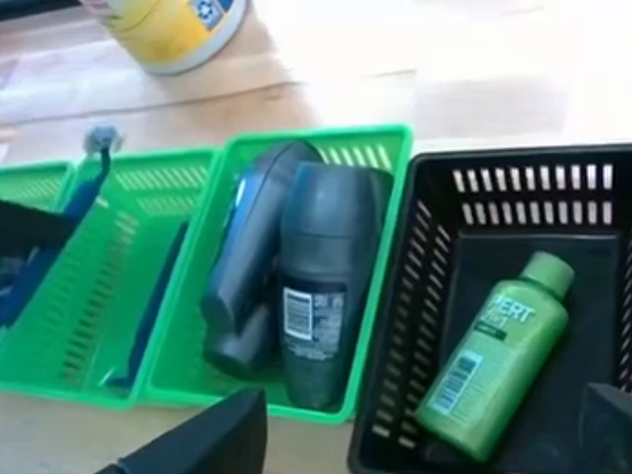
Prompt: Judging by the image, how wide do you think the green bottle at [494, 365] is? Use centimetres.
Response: About 4 cm.

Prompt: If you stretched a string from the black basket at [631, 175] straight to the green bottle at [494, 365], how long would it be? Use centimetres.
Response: About 10 cm.

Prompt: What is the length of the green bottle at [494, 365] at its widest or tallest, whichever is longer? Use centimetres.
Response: About 10 cm.

